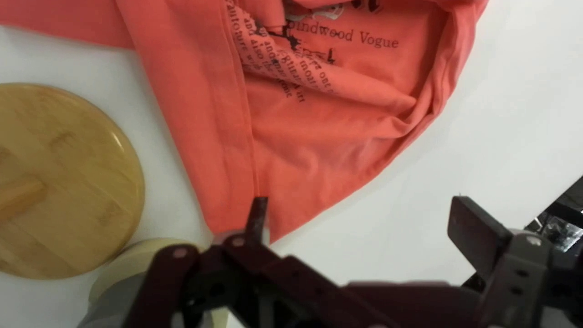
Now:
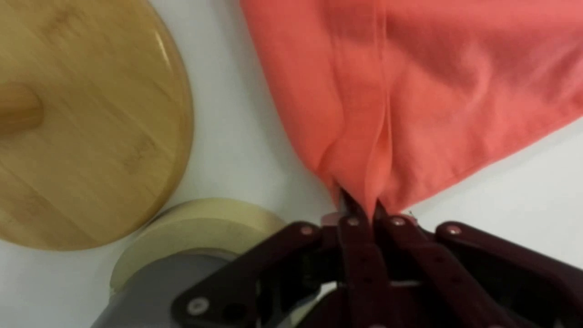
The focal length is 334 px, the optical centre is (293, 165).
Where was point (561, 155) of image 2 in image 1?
[367, 202]
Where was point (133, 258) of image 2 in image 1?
[105, 280]
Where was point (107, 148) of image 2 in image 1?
[88, 211]
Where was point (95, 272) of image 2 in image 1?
[76, 293]
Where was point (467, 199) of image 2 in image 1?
[318, 230]
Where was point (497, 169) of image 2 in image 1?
[332, 211]
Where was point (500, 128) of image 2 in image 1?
[326, 190]
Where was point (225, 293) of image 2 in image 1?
on the gripper
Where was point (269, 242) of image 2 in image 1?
on the gripper
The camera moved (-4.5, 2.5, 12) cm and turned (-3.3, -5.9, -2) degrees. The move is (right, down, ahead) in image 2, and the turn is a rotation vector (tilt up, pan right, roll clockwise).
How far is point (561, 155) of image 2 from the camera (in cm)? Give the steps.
Match in image 1: (367, 202)
Lens distortion: small
Without the rotation = (367, 202) rotated by (3.3, 5.9, 2) degrees = (403, 187)
Parallax in x = 403 - 561 = -158 px
Pixels from centre = 403 - 293 = 110 px
Depth = (focal length * move right - pixels from centre * move ahead) / parallax = (334 * (-4.5) - 110 * 12) / (-158) = (-1503 - 1320) / (-158) = -2823 / (-158) = 17.9 cm
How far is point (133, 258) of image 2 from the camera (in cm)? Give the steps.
Match in image 1: (105, 280)
Lens distortion: small
Without the rotation = (105, 280) rotated by (3.3, 5.9, 2) degrees = (147, 248)
Parallax in x = 147 - 133 = 14 px
Pixels from centre = 147 - 293 = -146 px
Depth = (focal length * move right - pixels from centre * move ahead) / parallax = (334 * (-4.5) - (-146) * 12) / 14 = (-1503 - (-1752)) / 14 = 249 / 14 = 17.8 cm
